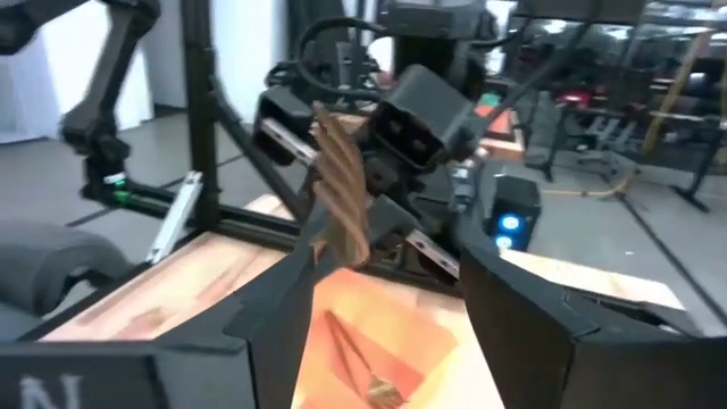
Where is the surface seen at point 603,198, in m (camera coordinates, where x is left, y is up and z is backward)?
(-2.270, 0.018, -3.428)

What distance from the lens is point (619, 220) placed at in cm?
296.6

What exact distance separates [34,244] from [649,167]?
4.87 meters

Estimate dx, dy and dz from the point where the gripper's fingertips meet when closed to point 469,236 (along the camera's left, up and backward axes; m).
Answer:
(-0.056, -0.004, -0.118)

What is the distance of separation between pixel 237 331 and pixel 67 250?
93.1 cm

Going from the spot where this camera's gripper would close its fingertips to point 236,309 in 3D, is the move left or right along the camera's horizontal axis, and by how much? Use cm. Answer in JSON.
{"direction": "left", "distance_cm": 3.4}

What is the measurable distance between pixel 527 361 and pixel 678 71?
4352 mm

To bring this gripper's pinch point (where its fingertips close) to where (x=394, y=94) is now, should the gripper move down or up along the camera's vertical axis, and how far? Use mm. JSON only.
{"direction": "up", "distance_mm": 76}

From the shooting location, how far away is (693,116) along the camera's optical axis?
129.96 inches

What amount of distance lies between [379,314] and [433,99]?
0.32 m

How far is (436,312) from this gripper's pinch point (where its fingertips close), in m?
0.43

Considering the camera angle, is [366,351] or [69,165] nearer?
[366,351]

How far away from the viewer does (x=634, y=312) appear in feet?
1.69

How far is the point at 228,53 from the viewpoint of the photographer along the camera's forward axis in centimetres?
373.1

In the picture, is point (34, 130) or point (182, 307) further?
point (34, 130)

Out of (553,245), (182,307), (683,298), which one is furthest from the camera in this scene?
(553,245)

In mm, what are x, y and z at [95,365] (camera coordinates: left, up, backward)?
(25, -16, -35)

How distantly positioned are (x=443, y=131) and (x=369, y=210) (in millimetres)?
63

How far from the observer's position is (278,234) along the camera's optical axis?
0.62 meters

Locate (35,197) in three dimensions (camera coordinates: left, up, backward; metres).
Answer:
(2.203, 0.020, -2.469)

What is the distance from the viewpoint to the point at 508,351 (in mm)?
80

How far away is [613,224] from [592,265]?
0.84 metres

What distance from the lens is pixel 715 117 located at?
327.8 centimetres

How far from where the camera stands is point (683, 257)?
2484mm

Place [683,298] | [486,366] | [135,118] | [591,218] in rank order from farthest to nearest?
[135,118] > [591,218] > [683,298] > [486,366]

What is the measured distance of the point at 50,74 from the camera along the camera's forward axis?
9.993 ft

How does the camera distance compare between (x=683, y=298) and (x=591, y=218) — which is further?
(x=591, y=218)
